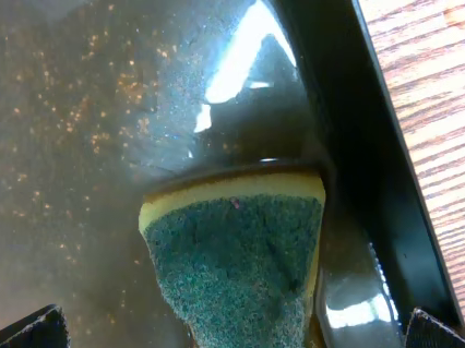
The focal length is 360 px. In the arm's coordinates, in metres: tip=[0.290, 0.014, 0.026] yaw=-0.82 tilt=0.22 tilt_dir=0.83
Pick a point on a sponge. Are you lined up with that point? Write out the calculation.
Sponge: pixel (239, 262)
Spot straight below the gripper: (235, 319)
Gap right in the picture ≈ 0.000 m
Gap up in the picture ≈ 0.016 m
Picture right, in the arm's axes = (cos(yaw), sin(yaw)) = (cos(-0.82), sin(-0.82)) = (0.682, -0.731)
Picture up, in the arm's axes = (-sin(yaw), cos(yaw)) = (0.731, 0.682)
Move = gap right · picture right + gap up · picture up = 0.000 · (0.682, -0.731) + 0.016 · (0.731, 0.682) = (0.012, 0.011) m
Target = tip + move = (0.290, 0.014) + (0.012, 0.011) = (0.302, 0.025) m
Distance to move = √(0.012² + 0.011²) = 0.016 m
Lined up (within 0.02 m)? 0.016 < 0.02, so yes
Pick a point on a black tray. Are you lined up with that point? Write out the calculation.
Black tray: pixel (359, 142)
Spot straight below the gripper: (235, 319)
Gap right in the picture ≈ 0.039 m
Gap up in the picture ≈ 0.047 m
Picture right, in the arm's axes = (cos(yaw), sin(yaw)) = (cos(-0.82), sin(-0.82)) = (0.682, -0.731)
Picture up, in the arm's axes = (-sin(yaw), cos(yaw)) = (0.731, 0.682)
Move = gap right · picture right + gap up · picture up = 0.039 · (0.682, -0.731) + 0.047 · (0.731, 0.682) = (0.061, 0.004) m
Target = tip + move = (0.290, 0.014) + (0.061, 0.004) = (0.351, 0.018) m
Distance to move = √(0.061² + 0.004²) = 0.061 m
Lined up (within 0.02 m)? 0.061 ≥ 0.02, so no
